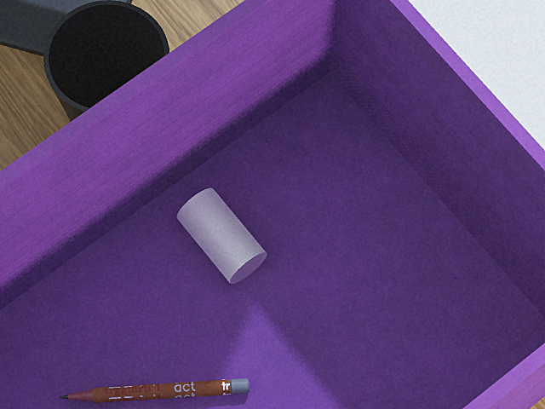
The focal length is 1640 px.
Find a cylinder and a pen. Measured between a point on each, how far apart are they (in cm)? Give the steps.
Cylinder: pixel (221, 235), depth ≈ 101.6 cm
Pen: pixel (162, 391), depth ≈ 100.1 cm
Gap in the image plane ≈ 10.1 cm
Depth gap = 101.6 − 100.1 = 1.5 cm
Straight-line distance = √(gap in the image plane² + depth gap²) = √(10.1² + 1.5²) = 10.2 cm
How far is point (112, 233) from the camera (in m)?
1.046
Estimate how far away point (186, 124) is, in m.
0.988
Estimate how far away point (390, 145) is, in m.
1.070
